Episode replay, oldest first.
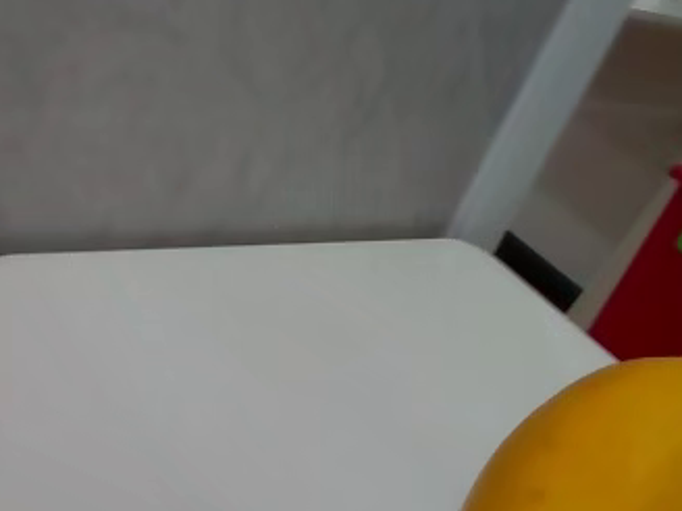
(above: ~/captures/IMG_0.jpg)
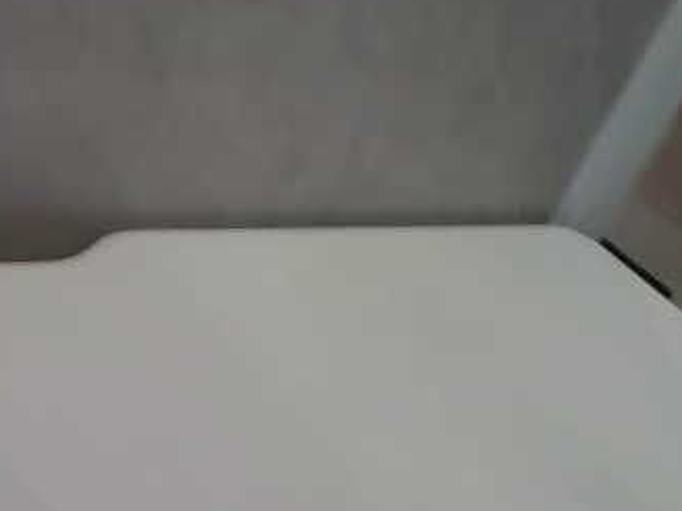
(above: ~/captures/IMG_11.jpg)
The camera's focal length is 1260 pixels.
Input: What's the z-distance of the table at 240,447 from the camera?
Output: 47.6 cm
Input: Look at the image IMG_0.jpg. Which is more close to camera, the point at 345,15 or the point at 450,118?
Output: The point at 345,15
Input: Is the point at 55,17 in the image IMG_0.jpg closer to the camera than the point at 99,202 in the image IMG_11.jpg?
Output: Yes
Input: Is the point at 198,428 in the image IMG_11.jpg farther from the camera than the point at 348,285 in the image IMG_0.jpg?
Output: No
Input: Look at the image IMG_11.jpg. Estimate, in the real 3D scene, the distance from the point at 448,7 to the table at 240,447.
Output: 24.6 cm
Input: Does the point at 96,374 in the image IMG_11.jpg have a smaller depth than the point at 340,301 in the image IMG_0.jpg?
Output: Yes
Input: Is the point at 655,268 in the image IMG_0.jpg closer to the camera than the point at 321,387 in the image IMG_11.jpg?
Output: No
